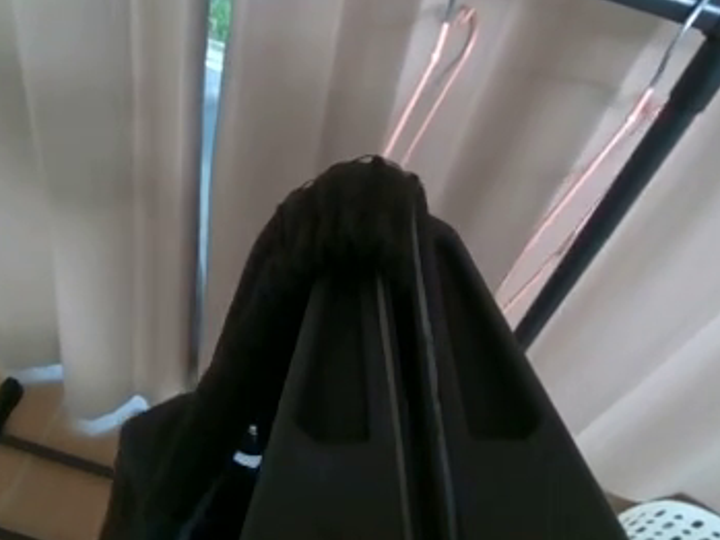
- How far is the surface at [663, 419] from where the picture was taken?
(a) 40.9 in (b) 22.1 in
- a
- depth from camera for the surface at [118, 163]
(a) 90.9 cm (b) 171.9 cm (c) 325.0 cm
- a
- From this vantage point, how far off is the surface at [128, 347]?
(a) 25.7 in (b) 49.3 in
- b
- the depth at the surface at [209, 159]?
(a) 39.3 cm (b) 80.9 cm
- b
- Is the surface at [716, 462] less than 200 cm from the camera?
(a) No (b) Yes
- b
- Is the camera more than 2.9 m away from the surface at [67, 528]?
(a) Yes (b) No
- b
